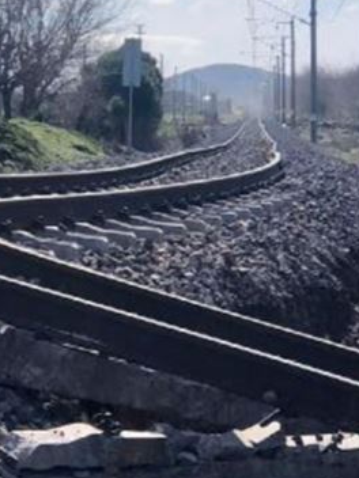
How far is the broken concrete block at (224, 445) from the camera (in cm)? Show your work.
Opposite edges: (196, 453), (253, 446)
Actual span ≈ 22.2 cm
Span in the image = √((253 − 196)² + (453 − 446)²) = 57 px
Focal length ≈ 1650 px
Depth = focal length × actual span ÷ span in the image = 1650 × 22.2 ÷ 57 = 642.6 cm
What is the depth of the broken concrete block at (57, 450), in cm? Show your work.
Opposite edges: (0, 449), (101, 443)
Actual span ≈ 38.2 cm
Span in the image = √((101 − 0)² + (449 − 443)²) = 101 px
Depth = focal length × actual span ÷ span in the image = 1650 × 38.2 ÷ 101 = 624.1 cm
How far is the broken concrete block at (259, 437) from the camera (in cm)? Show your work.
Opposite edges: (236, 438), (283, 427)
Actual span ≈ 18.6 cm
Span in the image = √((283 − 236)² + (438 − 427)²) = 48 px
Depth = focal length × actual span ÷ span in the image = 1650 × 18.6 ÷ 48 = 639.4 cm
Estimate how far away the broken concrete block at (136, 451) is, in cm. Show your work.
Opposite edges: (104, 449), (167, 444)
Actual span ≈ 24.1 cm
Span in the image = √((167 − 104)² + (449 − 444)²) = 63 px
Depth = focal length × actual span ÷ span in the image = 1650 × 24.1 ÷ 63 = 631.2 cm
